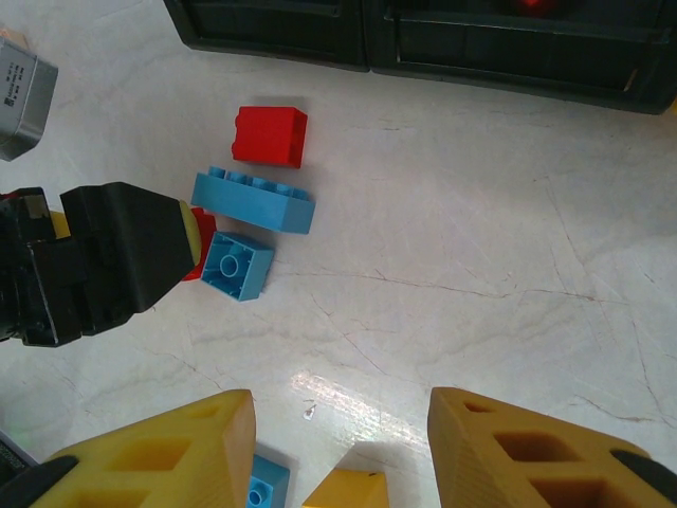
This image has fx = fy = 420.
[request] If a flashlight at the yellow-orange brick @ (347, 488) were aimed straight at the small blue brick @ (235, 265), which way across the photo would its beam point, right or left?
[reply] left
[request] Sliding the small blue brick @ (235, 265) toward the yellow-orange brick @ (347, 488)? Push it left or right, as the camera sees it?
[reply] right
